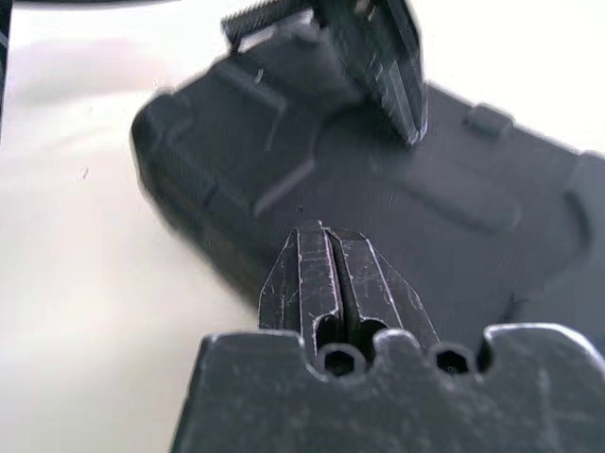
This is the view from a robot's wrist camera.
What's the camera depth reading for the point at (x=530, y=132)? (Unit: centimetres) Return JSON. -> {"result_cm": 15.1}
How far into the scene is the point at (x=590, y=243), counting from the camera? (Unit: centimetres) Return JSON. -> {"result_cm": 12.6}
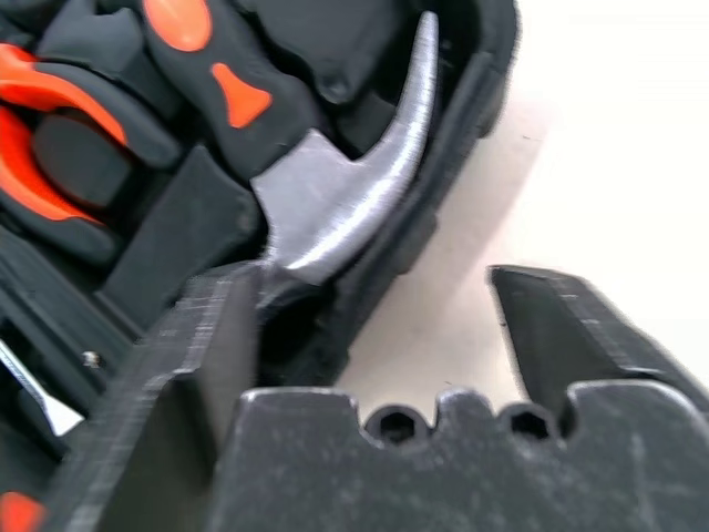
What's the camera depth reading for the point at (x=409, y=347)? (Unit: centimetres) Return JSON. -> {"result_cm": 12.4}
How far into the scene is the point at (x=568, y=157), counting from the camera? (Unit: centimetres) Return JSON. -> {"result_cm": 12.3}
